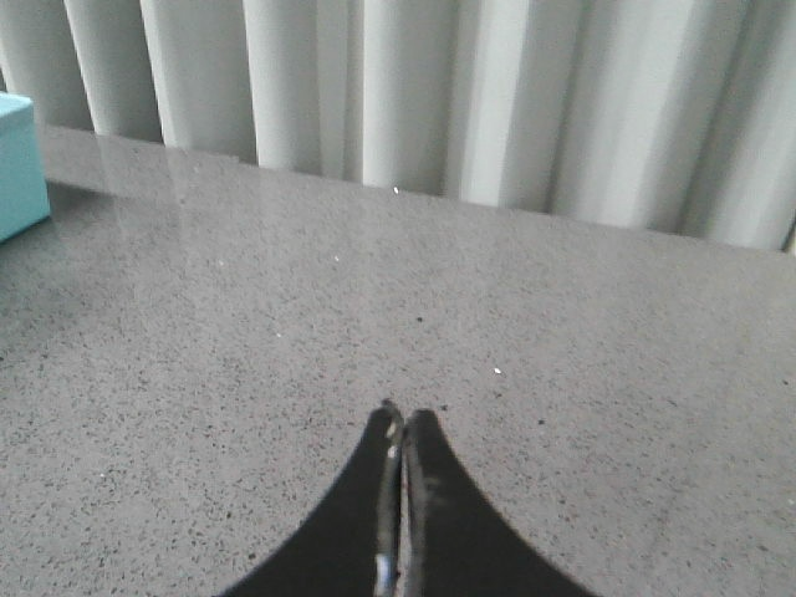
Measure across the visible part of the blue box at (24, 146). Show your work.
Actual span ≈ 10.8 cm
Edges: (24, 97), (24, 228)
Apparent span = 228 − 97 = 131 px
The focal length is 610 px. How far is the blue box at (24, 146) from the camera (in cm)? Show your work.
Distance = focal length × actual span / apparent span = 610 × 10.8 / 131 = 50.3 cm
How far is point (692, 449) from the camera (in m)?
0.36
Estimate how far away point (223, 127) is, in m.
0.70
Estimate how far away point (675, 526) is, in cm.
31.9
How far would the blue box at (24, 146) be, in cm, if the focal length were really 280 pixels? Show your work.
Distance = focal length × actual span / apparent span = 280 × 10.8 / 131 = 23.1 cm
